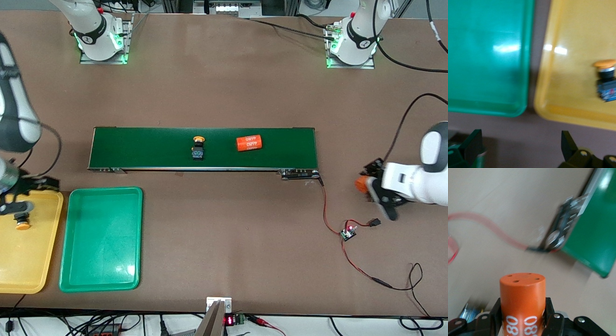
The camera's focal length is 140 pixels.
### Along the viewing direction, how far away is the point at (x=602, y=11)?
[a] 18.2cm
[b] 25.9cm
b

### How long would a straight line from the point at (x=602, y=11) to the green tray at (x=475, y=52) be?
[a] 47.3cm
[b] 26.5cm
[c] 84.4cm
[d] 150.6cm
b

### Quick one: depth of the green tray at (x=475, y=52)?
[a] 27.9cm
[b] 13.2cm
a

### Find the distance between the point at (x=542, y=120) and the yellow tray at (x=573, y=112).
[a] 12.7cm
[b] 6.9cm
b

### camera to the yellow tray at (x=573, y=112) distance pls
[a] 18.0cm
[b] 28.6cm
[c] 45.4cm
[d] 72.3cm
b

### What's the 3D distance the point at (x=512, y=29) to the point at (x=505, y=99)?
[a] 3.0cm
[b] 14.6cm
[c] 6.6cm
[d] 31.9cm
b

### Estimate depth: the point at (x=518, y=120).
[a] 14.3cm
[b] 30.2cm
b

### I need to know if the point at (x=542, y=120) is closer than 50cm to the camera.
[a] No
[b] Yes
b

